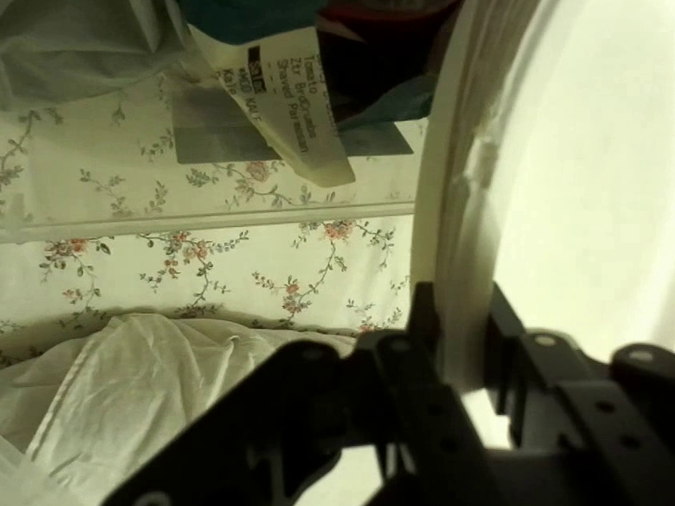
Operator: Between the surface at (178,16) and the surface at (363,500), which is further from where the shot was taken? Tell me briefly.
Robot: The surface at (363,500) is further away.
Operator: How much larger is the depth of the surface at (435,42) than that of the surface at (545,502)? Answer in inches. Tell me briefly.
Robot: Something like 12.2 inches.
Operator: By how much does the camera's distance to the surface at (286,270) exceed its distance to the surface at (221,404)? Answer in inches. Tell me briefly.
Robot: Roughly 22.6 inches farther from the camera.
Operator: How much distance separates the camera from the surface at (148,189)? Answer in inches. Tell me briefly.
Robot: Around 22.8 inches.
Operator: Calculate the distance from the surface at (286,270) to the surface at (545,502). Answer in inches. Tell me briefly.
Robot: Approximately 23.8 inches.
